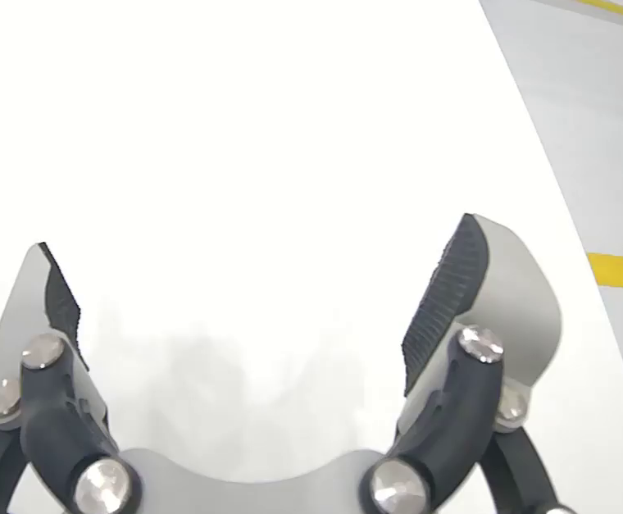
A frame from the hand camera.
Question: Estimate the distance from the camera to the spot at pixel 155,211.
Answer: Maybe 0.214 m.

Question: Is the spot at pixel 417,212 more remote from the camera than the spot at pixel 580,5?
Answer: no

Question: How far does the camera sit from the spot at pixel 620,398?
Answer: Approximately 0.229 m.

Question: In this image, is the spot at pixel 247,56 over 0.5 m away from the camera?
Answer: no

Question: What's the straight distance from the spot at pixel 286,308 over to the spot at pixel 155,211?
Answer: Roughly 0.090 m.

Question: How far away does the spot at pixel 286,308 sit from the point where this was shot?
Answer: Estimated at 0.208 m.

